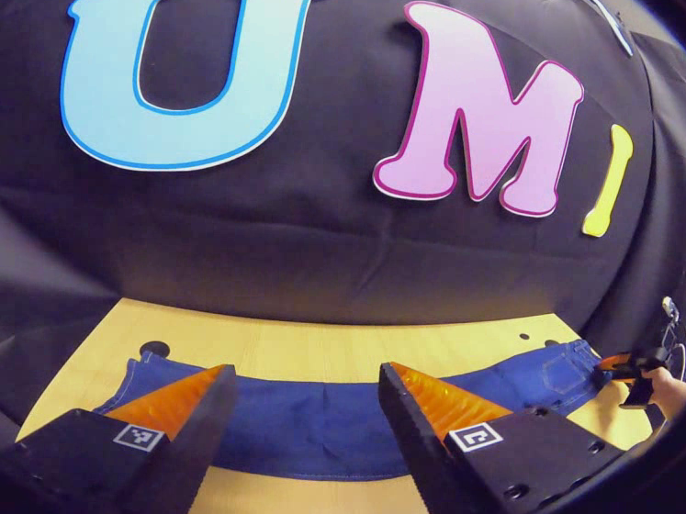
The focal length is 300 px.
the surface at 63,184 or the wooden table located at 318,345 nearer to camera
Looks like the surface at 63,184.
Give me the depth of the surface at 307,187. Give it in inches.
It's 13.8 inches away.
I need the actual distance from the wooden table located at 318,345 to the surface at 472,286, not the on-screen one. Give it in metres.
approx 0.317 metres
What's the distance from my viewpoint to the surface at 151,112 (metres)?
It's 0.238 metres away.
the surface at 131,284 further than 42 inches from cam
No.
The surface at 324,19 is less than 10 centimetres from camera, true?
No.
